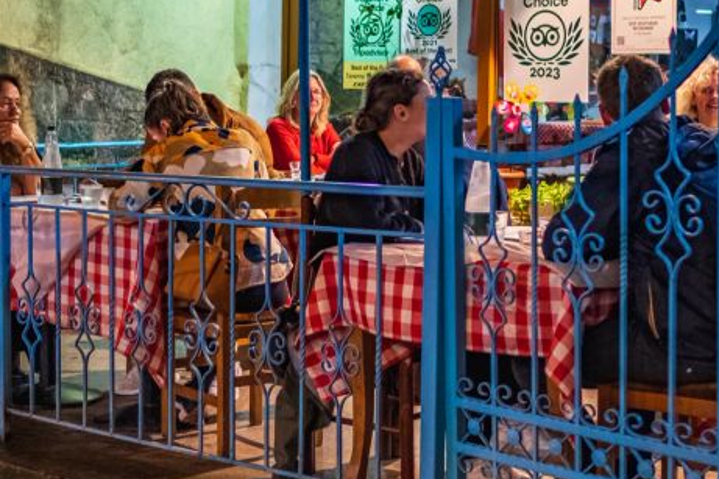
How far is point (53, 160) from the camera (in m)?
9.16
